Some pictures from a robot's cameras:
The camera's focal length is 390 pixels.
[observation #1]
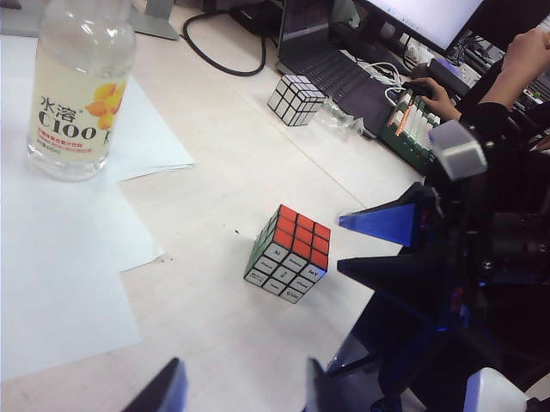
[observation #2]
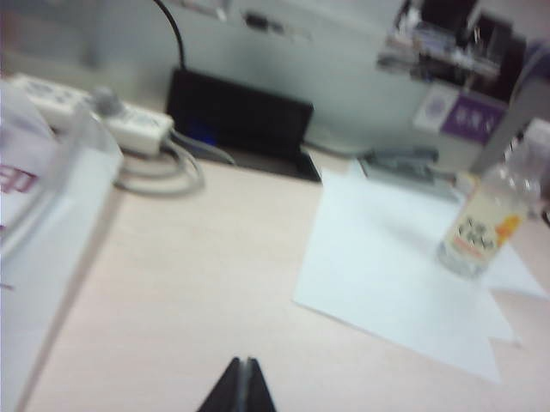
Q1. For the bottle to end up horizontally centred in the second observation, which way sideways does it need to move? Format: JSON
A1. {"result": "left"}

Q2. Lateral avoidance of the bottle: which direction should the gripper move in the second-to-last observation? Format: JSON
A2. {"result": "right"}

